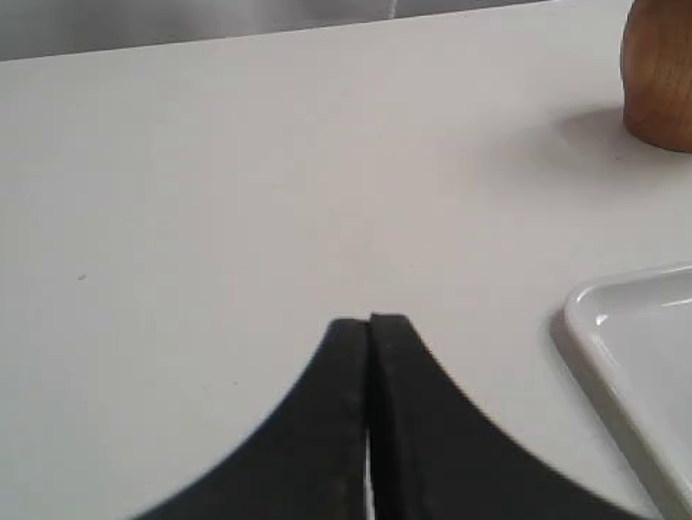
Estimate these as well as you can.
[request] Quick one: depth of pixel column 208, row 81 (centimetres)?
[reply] 56.0 centimetres.
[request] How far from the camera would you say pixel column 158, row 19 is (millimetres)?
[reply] 644 millimetres.
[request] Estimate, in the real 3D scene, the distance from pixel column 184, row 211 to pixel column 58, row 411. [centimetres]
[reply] 13.9 centimetres.
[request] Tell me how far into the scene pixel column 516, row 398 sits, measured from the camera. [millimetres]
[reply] 312 millimetres.
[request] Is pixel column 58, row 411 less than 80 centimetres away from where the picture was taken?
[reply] Yes.
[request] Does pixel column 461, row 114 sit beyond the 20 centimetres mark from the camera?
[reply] Yes.
